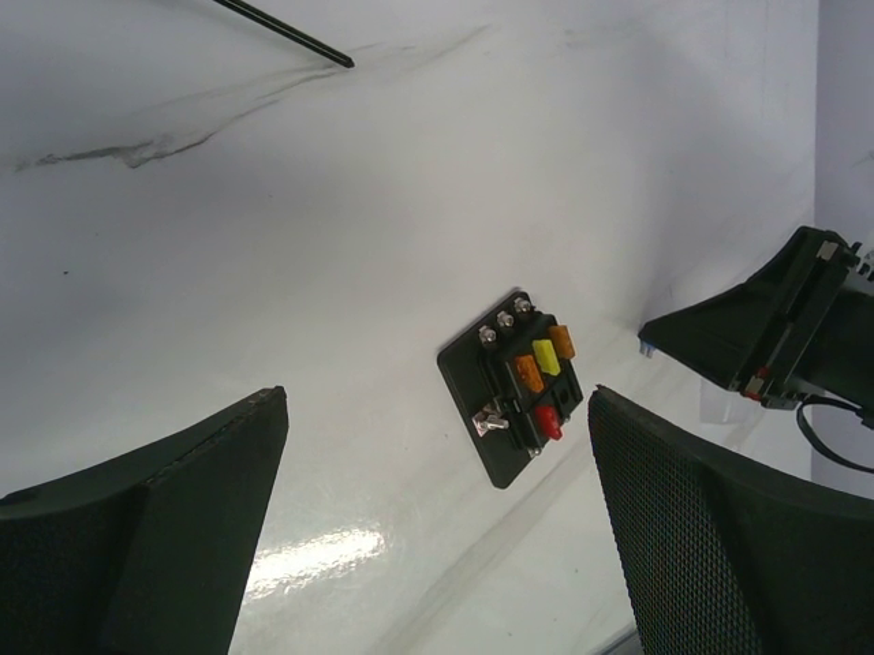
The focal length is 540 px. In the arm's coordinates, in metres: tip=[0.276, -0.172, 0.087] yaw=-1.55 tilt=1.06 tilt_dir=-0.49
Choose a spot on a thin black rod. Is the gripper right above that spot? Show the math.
Thin black rod: at (337, 55)
Spot straight below the gripper: (288, 373)
Offset right in the image ≈ 0.020 m
Offset up in the image ≈ 0.130 m
Image right, in the arm's axes = (cos(yaw), sin(yaw)) = (cos(-1.55), sin(-1.55)) = (0.021, -1.000)
Image up, in the arm's axes = (-sin(yaw), cos(yaw)) = (1.000, 0.021)
Move = offset right × image right + offset up × image up = 0.020 × (0.021, -1.000) + 0.130 × (1.000, 0.021) = (0.130, -0.017) m
New position = tip + move = (0.276, -0.172) + (0.130, -0.017) = (0.406, -0.189) m
Distance to move = √(0.130² + (-0.017)²) = 0.131 m
Lined up (within 0.02 m)? 0.131 ≥ 0.02, so no
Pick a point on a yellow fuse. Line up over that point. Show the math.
Yellow fuse: at (544, 354)
Spot straight below the gripper: (288, 373)
Offset right in the image ≈ 0.123 m
Offset up in the image ≈ 0.003 m
Image right, in the arm's axes = (cos(yaw), sin(yaw)) = (cos(-1.55), sin(-1.55)) = (0.021, -1.000)
Image up, in the arm's axes = (-sin(yaw), cos(yaw)) = (1.000, 0.021)
Move = offset right × image right + offset up × image up = 0.123 × (0.021, -1.000) + 0.003 × (1.000, 0.021) = (0.006, -0.123) m
New position = tip + move = (0.276, -0.172) + (0.006, -0.123) = (0.282, -0.295) m
Distance to move = √(0.006² + (-0.123)²) = 0.123 m
Lined up before the move (within 0.02 m)? 0.123 ≥ 0.02, so no
